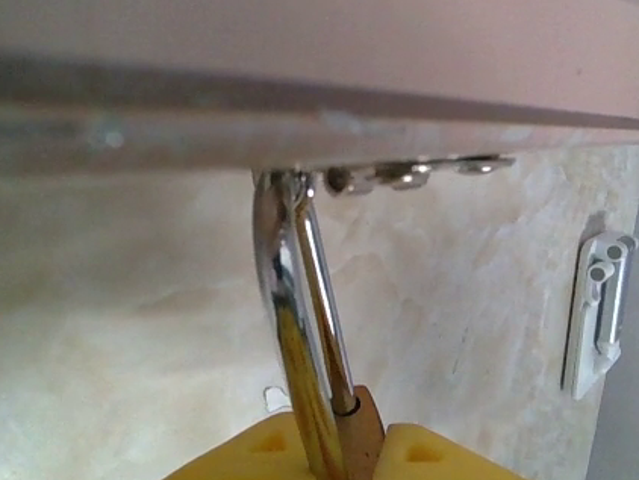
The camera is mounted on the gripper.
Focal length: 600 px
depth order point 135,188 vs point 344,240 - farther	point 344,240
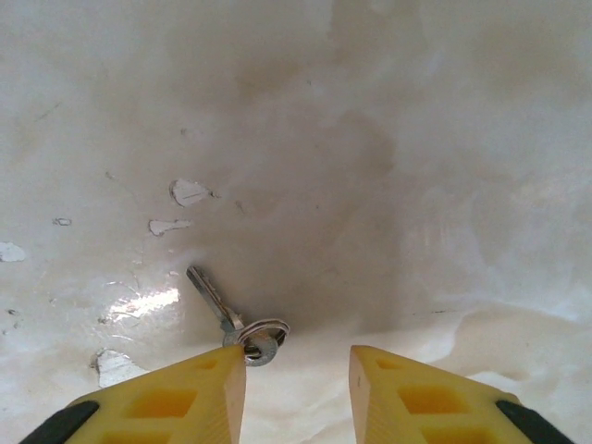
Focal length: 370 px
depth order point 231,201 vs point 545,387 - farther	point 545,387
